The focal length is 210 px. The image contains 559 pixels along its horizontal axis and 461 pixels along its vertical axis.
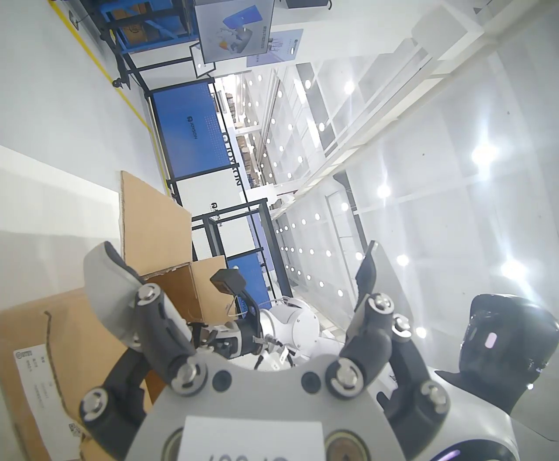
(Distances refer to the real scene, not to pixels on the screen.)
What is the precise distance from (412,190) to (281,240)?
4.174 meters

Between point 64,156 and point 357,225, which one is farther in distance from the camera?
point 357,225

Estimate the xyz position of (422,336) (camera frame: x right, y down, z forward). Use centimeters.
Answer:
(348.1, 228.2, 447.9)

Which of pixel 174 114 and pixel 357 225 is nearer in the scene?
pixel 174 114

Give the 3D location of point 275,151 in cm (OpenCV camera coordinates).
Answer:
(25.0, -251.6, 632.7)

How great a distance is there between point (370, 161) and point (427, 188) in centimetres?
146.3

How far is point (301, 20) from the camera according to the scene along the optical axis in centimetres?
259.2

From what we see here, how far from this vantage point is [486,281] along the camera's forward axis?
11.404 feet

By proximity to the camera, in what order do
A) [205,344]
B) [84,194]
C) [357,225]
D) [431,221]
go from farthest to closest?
[357,225]
[431,221]
[84,194]
[205,344]

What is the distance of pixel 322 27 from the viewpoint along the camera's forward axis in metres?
2.736

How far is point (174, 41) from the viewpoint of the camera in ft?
7.613

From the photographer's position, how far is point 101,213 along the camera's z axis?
456mm

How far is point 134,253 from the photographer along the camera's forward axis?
22.0cm

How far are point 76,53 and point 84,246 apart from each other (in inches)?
89.09

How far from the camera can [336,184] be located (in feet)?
19.727

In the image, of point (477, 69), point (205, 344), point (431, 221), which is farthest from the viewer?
point (431, 221)

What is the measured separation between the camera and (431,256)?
4.168 meters

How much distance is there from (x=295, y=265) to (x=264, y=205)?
6289mm

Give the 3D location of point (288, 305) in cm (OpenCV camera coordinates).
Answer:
(4.6, 15.1, 43.9)

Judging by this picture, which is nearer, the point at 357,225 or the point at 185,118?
the point at 185,118

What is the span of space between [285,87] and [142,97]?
12.638 ft

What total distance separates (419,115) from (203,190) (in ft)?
14.325

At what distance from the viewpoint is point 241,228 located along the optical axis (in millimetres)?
3166
